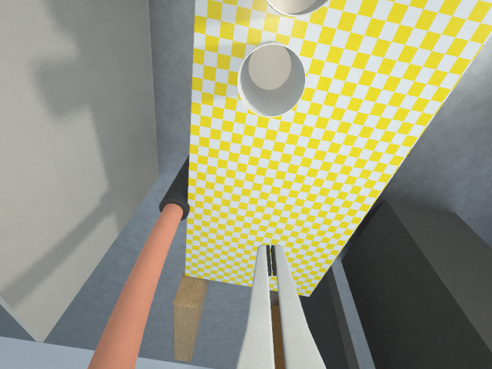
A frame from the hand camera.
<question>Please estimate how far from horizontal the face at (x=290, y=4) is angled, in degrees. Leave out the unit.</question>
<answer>0</answer>
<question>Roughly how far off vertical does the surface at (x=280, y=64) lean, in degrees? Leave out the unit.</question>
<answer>90</answer>
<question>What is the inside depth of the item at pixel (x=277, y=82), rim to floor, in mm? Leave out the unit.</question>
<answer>156</answer>
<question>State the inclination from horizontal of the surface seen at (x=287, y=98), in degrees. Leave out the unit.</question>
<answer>89</answer>
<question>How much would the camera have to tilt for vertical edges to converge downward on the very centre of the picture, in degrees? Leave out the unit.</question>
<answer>36</answer>
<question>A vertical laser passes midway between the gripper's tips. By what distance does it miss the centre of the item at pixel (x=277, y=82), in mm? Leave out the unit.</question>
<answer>26</answer>
